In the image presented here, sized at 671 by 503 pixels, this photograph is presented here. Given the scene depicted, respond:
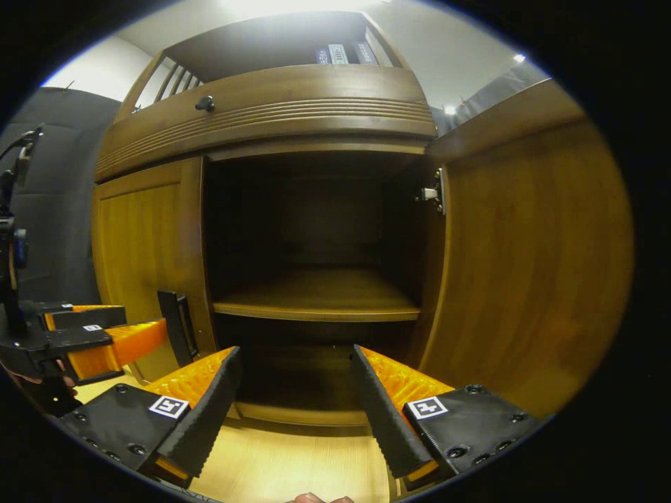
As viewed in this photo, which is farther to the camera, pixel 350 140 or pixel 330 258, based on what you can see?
pixel 330 258

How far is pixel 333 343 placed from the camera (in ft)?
2.06

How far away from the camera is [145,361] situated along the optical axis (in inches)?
10.31

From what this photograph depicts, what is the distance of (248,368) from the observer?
1.546 ft

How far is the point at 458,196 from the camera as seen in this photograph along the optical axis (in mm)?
180

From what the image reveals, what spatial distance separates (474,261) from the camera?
0.532 ft

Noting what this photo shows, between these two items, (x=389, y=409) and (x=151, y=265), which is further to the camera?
(x=151, y=265)

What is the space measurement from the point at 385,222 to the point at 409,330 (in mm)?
302

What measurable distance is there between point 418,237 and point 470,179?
13.9 centimetres

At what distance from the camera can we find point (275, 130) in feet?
0.70

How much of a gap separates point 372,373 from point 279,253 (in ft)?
1.69

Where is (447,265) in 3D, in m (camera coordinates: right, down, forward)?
(0.113, 0.014, 0.204)

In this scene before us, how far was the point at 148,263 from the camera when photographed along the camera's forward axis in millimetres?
232

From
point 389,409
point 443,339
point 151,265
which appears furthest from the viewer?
point 151,265

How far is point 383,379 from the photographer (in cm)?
9.9

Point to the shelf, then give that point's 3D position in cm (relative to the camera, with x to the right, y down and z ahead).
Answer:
(318,297), at (-2.3, 7.3, 30.6)

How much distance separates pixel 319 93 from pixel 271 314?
0.31 metres

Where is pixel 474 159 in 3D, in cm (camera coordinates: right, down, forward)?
(12.0, -8.6, 14.6)
